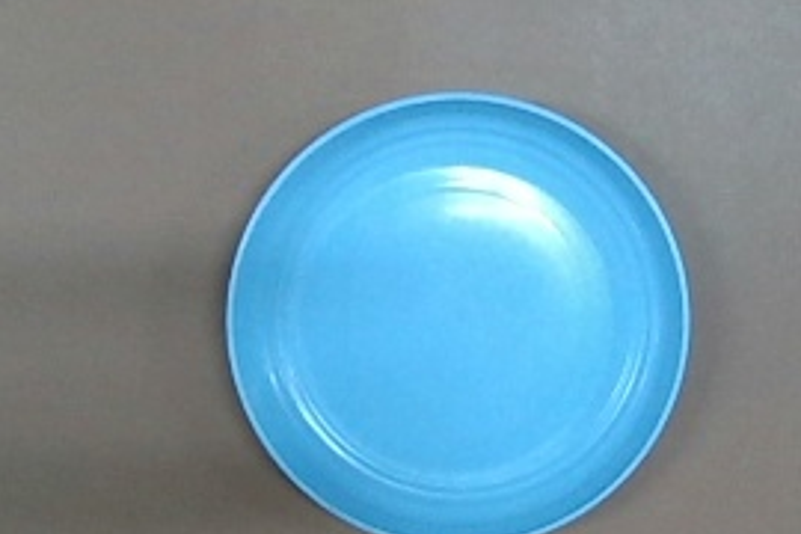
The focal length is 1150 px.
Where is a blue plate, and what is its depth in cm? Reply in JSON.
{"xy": [458, 307], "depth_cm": 50.7}
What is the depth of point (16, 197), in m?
0.507
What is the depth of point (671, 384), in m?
0.496
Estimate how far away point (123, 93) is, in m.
0.497
